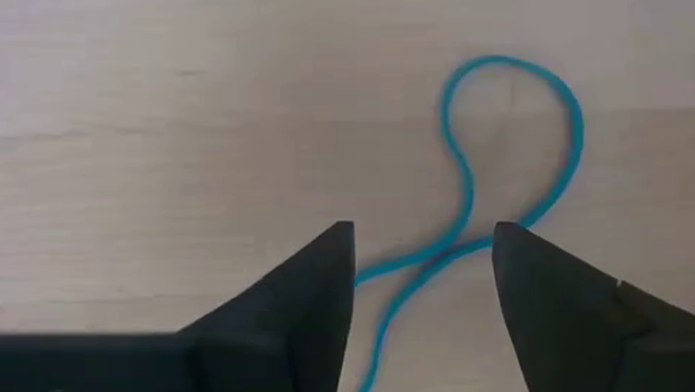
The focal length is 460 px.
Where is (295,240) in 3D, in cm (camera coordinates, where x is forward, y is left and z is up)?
(12.8, 1.4, -1.2)

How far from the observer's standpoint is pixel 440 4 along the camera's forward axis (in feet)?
0.358

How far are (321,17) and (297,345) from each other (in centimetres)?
8.0

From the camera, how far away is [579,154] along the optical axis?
11.8 cm

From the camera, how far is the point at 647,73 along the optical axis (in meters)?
0.112

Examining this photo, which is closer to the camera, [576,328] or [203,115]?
[576,328]

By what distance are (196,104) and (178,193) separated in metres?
0.024

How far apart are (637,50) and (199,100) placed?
0.112 meters

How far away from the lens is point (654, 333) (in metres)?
0.059

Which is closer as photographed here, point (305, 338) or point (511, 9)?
point (305, 338)

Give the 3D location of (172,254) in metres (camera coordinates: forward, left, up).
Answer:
(0.130, 0.048, -0.016)

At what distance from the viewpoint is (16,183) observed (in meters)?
0.125

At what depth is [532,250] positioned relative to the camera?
0.089 meters

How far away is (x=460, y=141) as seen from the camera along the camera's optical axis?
11.8 centimetres

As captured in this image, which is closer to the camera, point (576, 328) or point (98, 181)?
point (576, 328)

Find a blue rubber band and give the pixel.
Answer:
(495, 156)

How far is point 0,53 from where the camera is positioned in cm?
11.6

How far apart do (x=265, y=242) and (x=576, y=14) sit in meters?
0.099
